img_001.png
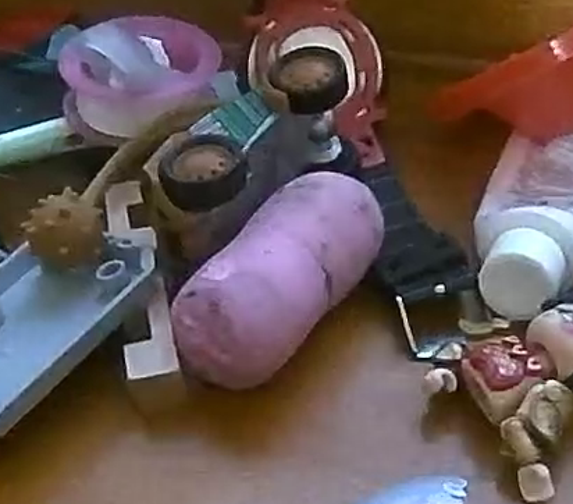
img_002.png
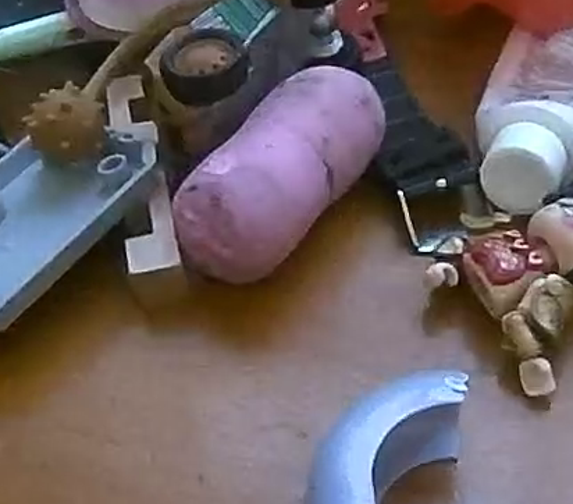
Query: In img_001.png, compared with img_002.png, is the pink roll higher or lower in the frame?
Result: lower
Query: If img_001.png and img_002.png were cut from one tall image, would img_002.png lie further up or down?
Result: down
